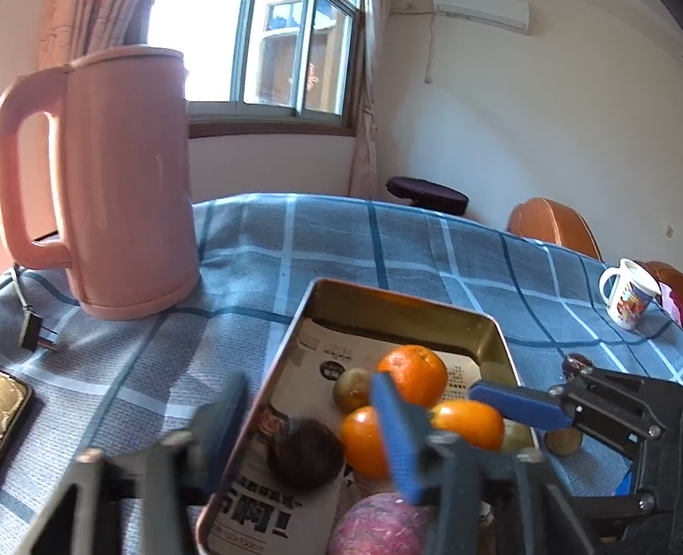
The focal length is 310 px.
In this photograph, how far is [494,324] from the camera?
21.3 centimetres

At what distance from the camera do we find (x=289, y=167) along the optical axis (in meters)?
1.621

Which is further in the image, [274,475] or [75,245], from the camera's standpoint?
[75,245]

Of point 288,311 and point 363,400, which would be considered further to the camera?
point 288,311

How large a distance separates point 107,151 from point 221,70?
1252 millimetres

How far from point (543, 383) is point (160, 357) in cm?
32.1

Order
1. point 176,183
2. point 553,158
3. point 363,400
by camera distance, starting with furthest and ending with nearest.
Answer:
point 553,158, point 176,183, point 363,400

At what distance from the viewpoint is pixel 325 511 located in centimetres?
11.8

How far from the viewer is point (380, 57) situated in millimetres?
1887

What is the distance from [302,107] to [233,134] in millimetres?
640

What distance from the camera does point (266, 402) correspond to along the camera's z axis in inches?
5.99

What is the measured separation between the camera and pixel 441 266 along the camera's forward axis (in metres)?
0.365

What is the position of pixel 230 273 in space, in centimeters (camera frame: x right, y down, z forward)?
(-11.4, -0.5, 30.1)

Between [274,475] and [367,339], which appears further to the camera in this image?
[367,339]

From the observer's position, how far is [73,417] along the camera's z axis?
11.9cm

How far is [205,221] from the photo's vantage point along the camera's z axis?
347mm

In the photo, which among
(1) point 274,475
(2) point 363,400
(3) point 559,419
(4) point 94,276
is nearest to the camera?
(3) point 559,419

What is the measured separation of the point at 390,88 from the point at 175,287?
8.498 ft

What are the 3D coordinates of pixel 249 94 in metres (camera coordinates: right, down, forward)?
(-0.422, -0.916, 1.270)

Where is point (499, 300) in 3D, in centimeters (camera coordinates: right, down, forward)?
(19.5, 2.5, 34.1)

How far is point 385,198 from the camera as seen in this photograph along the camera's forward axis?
251.6 cm

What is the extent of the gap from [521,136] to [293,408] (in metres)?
2.561

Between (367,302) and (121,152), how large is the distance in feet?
0.739
